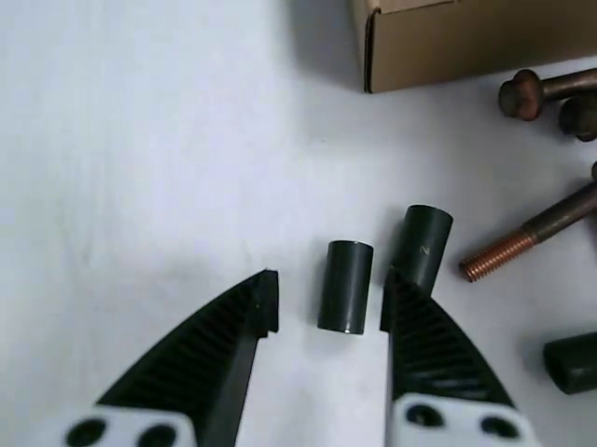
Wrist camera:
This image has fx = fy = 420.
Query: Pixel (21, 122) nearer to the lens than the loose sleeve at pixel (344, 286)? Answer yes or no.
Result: no
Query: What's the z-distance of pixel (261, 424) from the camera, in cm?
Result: roughly 16.1 cm
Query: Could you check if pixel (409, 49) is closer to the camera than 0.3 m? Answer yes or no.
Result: yes
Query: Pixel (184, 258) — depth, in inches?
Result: roughly 7.0 in
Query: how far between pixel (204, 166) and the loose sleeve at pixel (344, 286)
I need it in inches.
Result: roughly 3.2 in
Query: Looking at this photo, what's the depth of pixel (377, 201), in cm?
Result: roughly 17.6 cm
